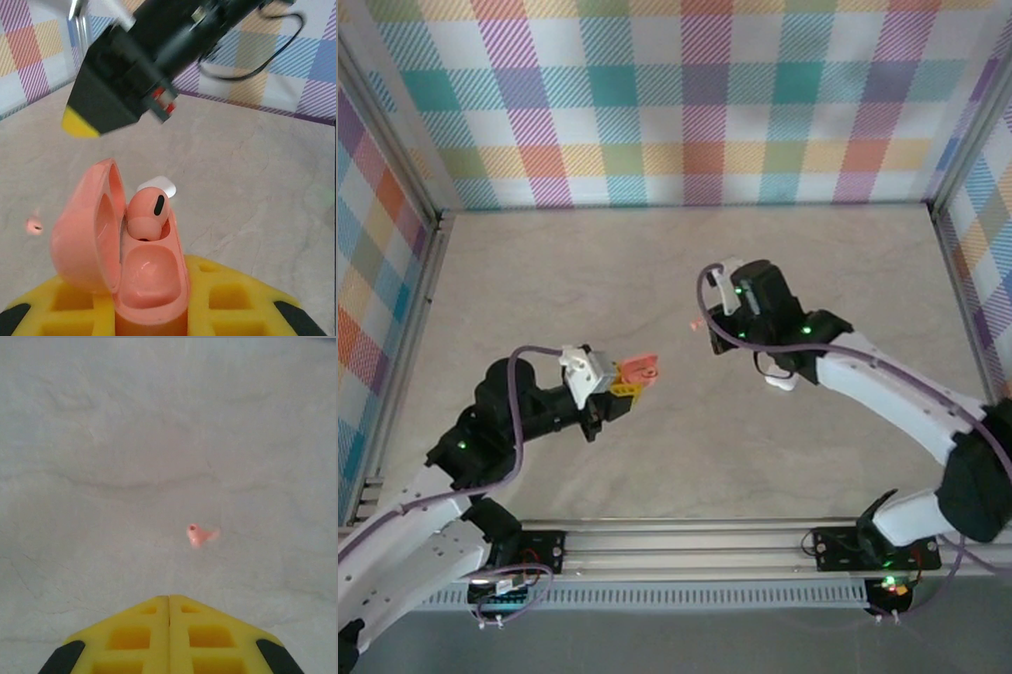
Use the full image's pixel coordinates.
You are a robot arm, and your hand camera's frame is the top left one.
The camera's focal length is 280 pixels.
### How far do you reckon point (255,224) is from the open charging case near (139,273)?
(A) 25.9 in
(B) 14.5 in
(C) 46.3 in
B

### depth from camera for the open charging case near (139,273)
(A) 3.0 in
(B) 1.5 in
A

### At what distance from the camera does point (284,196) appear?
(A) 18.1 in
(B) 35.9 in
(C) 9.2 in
A

